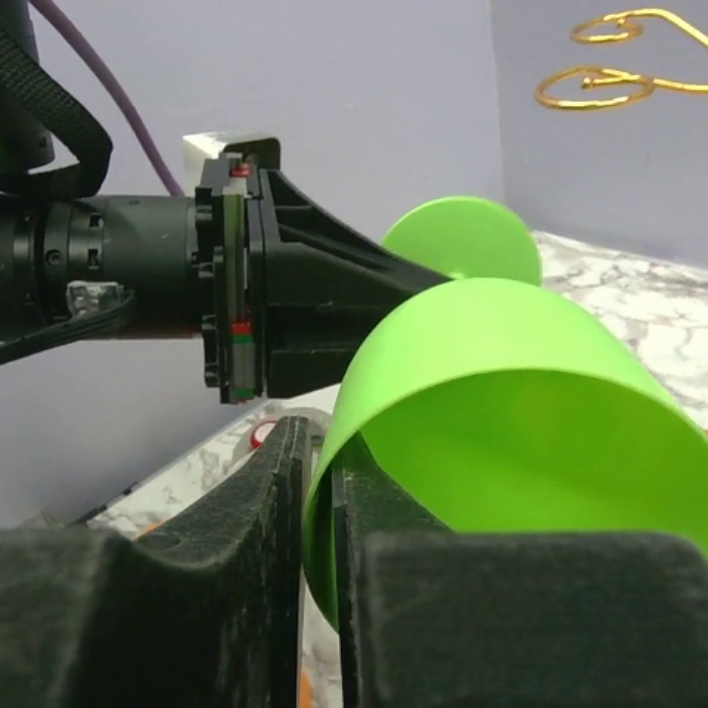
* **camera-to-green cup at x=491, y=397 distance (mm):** 167
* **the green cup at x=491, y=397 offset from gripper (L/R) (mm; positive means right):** 49
